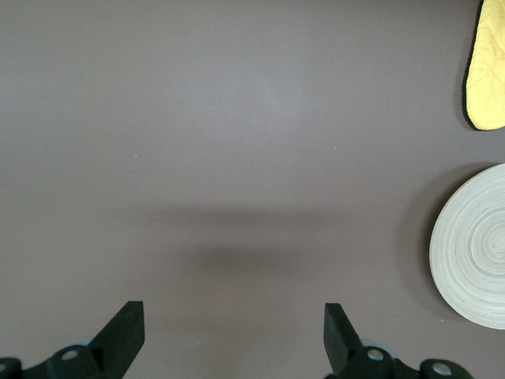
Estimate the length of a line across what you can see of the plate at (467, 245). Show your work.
True size ~ 24.3 cm
Opposite edges: (467, 181), (467, 318)
Size in the image = 318 - 181 = 137 px
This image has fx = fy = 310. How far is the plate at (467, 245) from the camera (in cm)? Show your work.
Depth = focal length * true size / size in the image = 310 * 24.3 / 137 = 55.0 cm
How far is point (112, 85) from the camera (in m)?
0.499
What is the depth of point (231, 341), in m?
0.566
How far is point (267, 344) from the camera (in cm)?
56.8
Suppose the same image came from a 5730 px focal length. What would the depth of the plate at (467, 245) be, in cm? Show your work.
Depth = focal length * true size / size in the image = 5730 * 24.3 / 137 = 1016.3 cm
